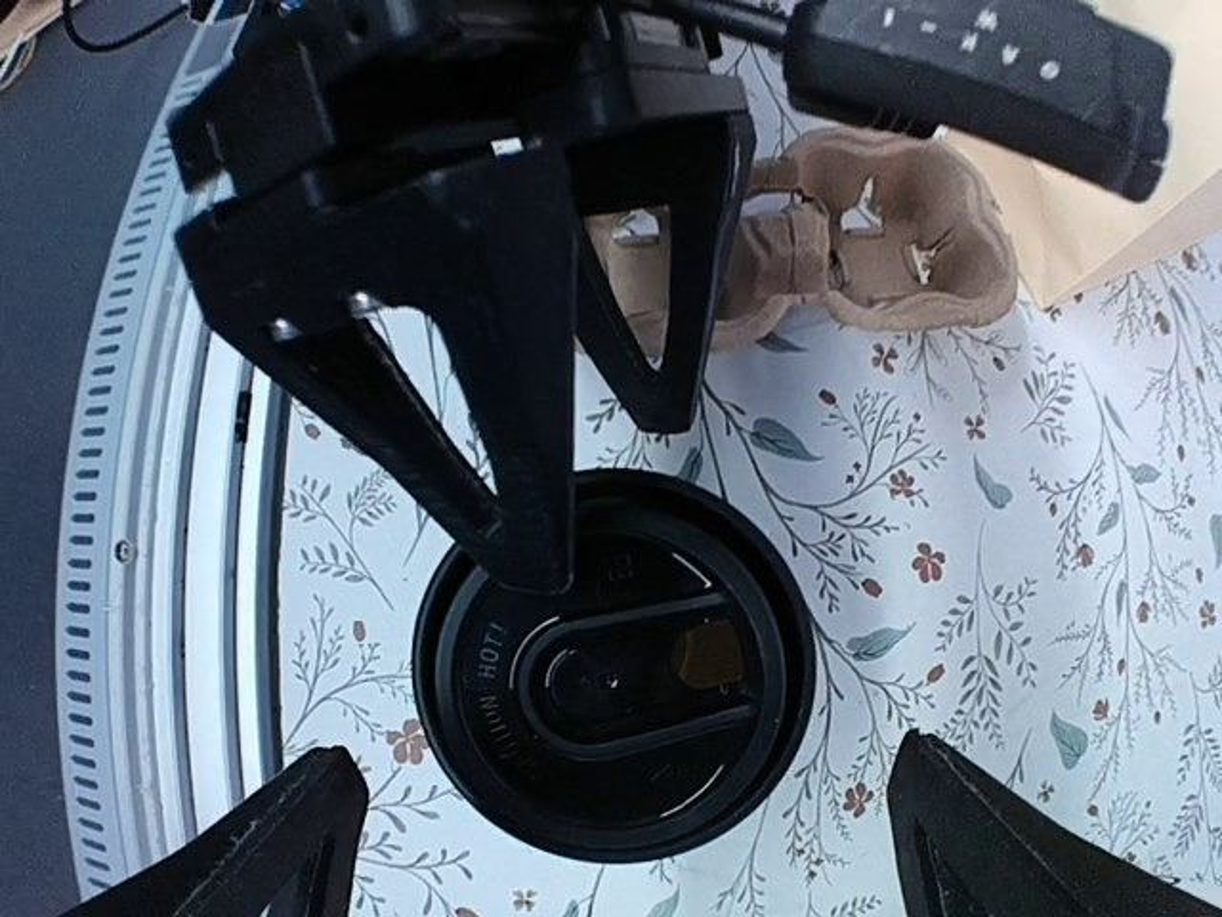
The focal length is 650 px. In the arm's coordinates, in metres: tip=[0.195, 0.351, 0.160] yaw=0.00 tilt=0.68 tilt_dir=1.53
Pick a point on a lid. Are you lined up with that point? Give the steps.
Lid: pixel (617, 717)
Going straight down, the gripper lands at: (617, 751)
Offset right in the image ≈ 0.000 m
Offset up in the image ≈ 0.006 m
Image right, in the arm's axes = (cos(yaw), sin(yaw)) = (cos(0.00), sin(0.00)) = (1.000, 0.000)
Image up, in the arm's axes = (-sin(yaw), cos(yaw)) = (0.000, 1.000)
Move = offset right × image right + offset up × image up = 0.000 × (1.000, 0.000) + 0.006 × (0.000, 1.000) = (0.000, 0.006) m
Target = tip + move = (0.195, 0.351) + (0.000, 0.006) = (0.195, 0.357) m
Length of the move = √(0.000² + 0.006²) = 0.006 m
Lined up (within 0.02 m)? 0.006 < 0.02, so yes
